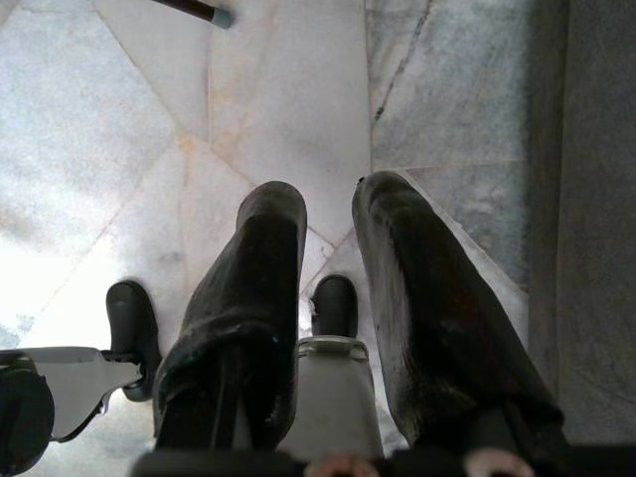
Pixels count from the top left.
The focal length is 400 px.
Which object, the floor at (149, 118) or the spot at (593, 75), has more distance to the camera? The floor at (149, 118) is deeper.
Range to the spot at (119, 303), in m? The depth is 0.652 m.
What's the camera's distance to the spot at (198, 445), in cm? Close to 6.3 cm.
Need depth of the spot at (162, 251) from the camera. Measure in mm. Estimated at 659 mm.
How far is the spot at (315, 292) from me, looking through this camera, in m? The depth is 0.656 m.
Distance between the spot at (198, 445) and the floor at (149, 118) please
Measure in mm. About 677 mm.
